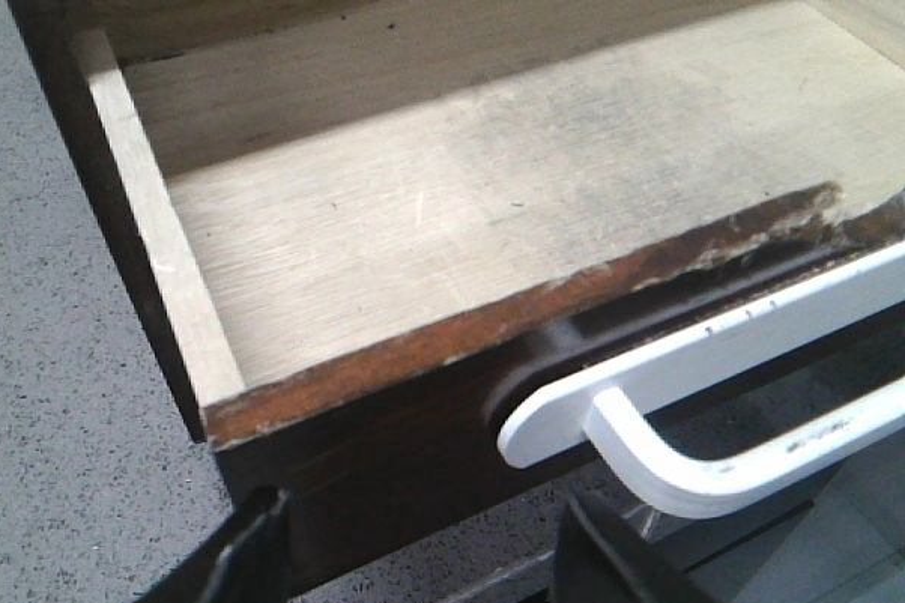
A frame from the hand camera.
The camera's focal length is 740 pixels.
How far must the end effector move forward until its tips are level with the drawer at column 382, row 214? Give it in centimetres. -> 16.5 cm.
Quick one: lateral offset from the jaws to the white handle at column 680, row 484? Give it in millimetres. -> Right: 51 mm.
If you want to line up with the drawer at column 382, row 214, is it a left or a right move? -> Left.
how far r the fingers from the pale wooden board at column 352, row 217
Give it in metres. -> 0.166 m.
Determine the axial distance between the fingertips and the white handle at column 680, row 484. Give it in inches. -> 1.1 in.
